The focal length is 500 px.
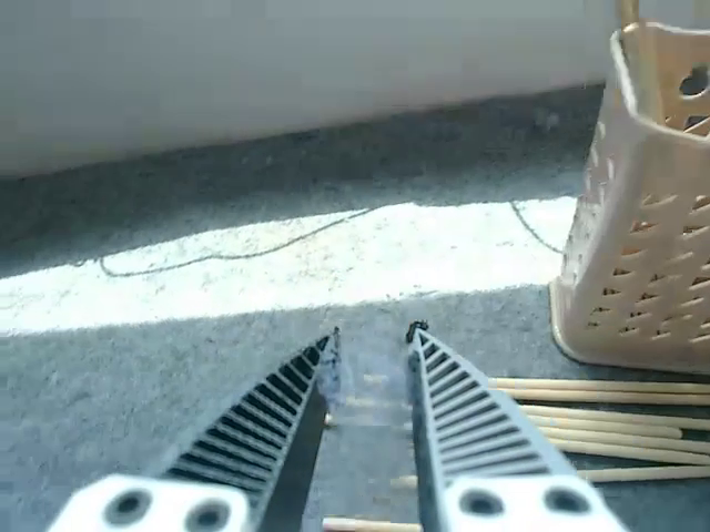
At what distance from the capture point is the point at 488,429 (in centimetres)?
9.7

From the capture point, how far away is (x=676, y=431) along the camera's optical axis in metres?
0.245

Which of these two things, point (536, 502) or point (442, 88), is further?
point (442, 88)

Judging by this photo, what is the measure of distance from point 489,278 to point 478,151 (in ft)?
0.423

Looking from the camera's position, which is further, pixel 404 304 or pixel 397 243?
pixel 397 243

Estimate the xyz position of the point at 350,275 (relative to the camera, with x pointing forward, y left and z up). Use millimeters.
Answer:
(340, 3, -7)

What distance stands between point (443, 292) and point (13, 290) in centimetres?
31.5

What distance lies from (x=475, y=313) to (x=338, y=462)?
120 millimetres

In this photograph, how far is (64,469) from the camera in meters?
0.280

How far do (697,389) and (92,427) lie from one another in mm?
332

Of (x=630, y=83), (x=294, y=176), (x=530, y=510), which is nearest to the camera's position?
(x=530, y=510)

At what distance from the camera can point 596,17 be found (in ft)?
1.291

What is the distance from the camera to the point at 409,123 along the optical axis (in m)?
0.439

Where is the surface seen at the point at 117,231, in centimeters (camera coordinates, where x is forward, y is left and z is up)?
(40.1, 19.0, 2.7)

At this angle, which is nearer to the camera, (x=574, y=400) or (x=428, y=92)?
(x=574, y=400)

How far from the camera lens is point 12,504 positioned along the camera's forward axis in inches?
10.65

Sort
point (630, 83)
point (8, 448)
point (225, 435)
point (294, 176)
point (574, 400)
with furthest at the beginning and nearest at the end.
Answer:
point (294, 176), point (8, 448), point (574, 400), point (630, 83), point (225, 435)

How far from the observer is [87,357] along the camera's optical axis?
12.86 inches

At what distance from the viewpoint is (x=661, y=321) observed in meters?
0.238

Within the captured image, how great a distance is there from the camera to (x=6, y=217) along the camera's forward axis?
16.93 inches

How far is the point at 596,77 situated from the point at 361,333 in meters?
0.317

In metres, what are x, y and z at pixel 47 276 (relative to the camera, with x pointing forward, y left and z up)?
(0.379, 0.232, -0.008)

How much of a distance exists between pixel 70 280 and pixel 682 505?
15.80 inches
